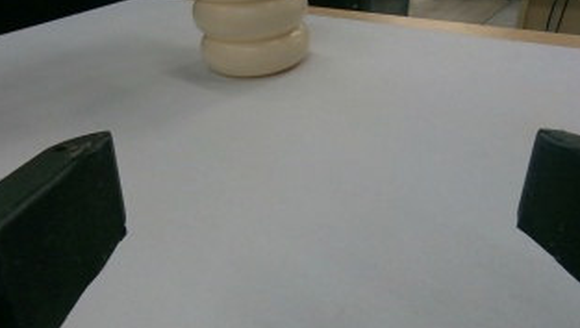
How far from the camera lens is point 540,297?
0.507ft

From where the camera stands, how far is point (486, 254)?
174 millimetres

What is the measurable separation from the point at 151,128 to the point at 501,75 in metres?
0.275

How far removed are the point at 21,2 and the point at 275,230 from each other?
802 millimetres

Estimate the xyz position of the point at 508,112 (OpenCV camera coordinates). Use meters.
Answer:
(0.148, -0.035, 0.269)

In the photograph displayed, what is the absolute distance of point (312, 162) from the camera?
0.801 ft

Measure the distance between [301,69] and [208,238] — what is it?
0.213m

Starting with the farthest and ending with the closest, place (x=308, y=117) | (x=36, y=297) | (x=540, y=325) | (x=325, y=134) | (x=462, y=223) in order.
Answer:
(x=308, y=117) > (x=325, y=134) > (x=462, y=223) > (x=540, y=325) > (x=36, y=297)

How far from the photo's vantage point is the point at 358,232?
193 mm

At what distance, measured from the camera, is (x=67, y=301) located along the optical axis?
0.070 m

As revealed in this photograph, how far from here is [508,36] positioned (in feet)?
1.374

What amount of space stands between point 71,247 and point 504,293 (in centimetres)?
15.4

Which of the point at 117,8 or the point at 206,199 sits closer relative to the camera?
the point at 206,199

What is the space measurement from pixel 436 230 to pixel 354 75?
189 millimetres

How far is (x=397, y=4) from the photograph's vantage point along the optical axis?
6.491 feet

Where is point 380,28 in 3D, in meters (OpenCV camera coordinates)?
(0.101, -0.150, 0.441)

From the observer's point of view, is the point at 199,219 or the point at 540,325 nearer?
the point at 540,325

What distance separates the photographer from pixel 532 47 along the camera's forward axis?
35.5 cm

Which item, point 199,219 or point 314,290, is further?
point 199,219

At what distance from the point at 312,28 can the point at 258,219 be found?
1.047ft

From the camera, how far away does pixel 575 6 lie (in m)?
1.244

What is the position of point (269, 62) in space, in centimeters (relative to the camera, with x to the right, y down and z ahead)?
(-1.7, -8.8, 34.4)

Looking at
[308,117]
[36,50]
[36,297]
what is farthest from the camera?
[36,50]
